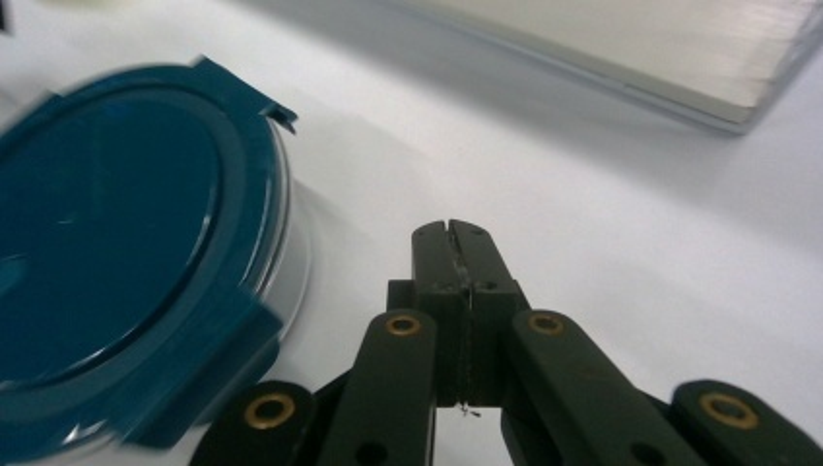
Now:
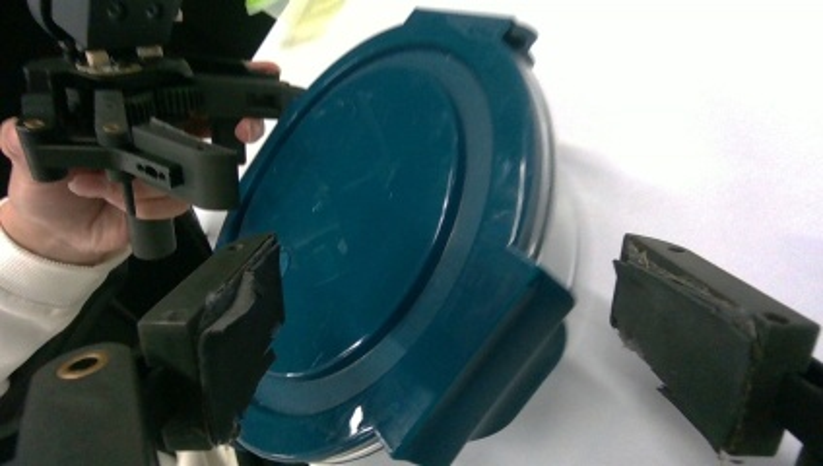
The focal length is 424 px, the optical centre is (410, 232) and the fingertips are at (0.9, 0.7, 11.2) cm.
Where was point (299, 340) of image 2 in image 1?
[27, 348]
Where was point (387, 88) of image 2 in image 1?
[158, 120]
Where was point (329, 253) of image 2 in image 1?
[77, 266]
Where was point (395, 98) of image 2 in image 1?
[167, 135]
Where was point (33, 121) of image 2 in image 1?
out of view
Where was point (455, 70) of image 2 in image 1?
[225, 127]
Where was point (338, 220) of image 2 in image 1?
[89, 236]
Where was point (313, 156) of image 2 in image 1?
[65, 163]
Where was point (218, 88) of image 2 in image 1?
out of view
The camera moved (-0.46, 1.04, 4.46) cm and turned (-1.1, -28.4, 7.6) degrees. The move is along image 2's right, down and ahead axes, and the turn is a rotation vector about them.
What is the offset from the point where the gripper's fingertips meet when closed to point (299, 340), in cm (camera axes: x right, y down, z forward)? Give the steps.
Match in image 1: (27, 348)
Lens distortion: small, but the point shifts too little to triangulate reliably
Depth by eye ~ 12.6 cm
Right of the camera = (x - centre x) * depth / focal length = (299 - 410) * 12.6 / 424 = -3.3 cm
Down from the camera = (y - centre y) * depth / focal length = (340 - 232) * 12.6 / 424 = 3.2 cm
Offset = (right, down, depth) - fingertips = (-3.3, 3.2, 12.6) - (0.9, 0.7, 11.2) = (-4.2, 2.5, 1.4) cm
Between the fingers? no
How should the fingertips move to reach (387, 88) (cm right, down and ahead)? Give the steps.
Match in image 1: (158, 120)
Lens distortion: small
With the camera's turn undone = (158, 120) rotated by (1.1, 28.4, -7.6) degrees = (381, 145)
Disparity in y = 145 - 88 = 57 px
Pixels from centre = 145 - 232 = -87 px
Depth = (focal length * move down - pixels from centre * move ahead) / disparity = (424 * 1.04 - (-87) * 4.46) / 57 = (440.96 - (-388.02)) / 57 = 828.98 / 57 = 14.5 cm
Right of the camera = (x - centre x) * depth / focal length = (387 - 410) * 14.5 / 424 = -0.8 cm
Down from the camera = (y - centre y) * depth / focal length = (88 - 232) * 14.5 / 424 = -4.9 cm
Offset = (right, down, depth) - fingertips = (-0.8, -4.9, 14.5) - (0.9, 0.7, 11.2) = (-1.7, -5.6, 3.3) cm
Between the fingers? no
